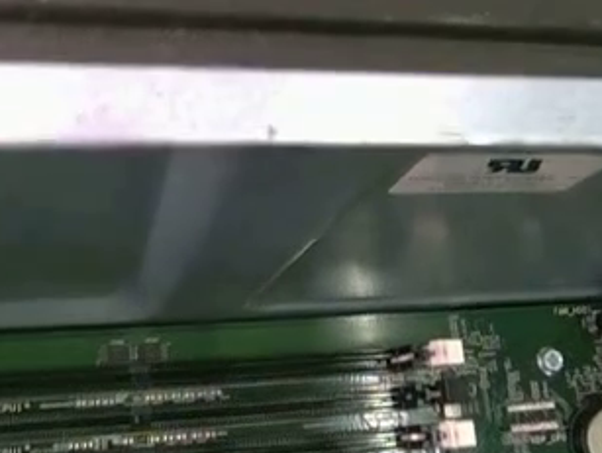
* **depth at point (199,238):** 12.9 centimetres
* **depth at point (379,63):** 6.6 centimetres
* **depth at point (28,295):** 16.2 centimetres
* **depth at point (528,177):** 11.6 centimetres
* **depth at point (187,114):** 6.0 centimetres
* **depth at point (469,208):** 12.9 centimetres
